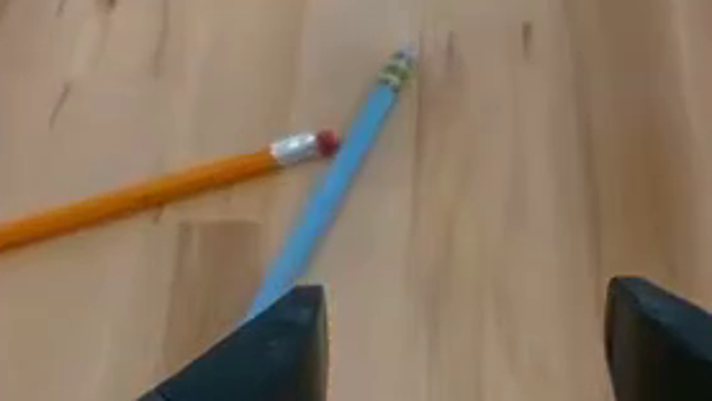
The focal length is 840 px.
Operator: Tell me the distance from the viewpoint to the spot at pixel (183, 199).
Robot: 0.272 m
Operator: In this picture, how far from the camera is the spot at pixel (170, 309)?
Robot: 0.252 m
Operator: Would you say the spot at pixel (42, 253) sits under 0.41 m away from the camera? True or false?
Robot: True
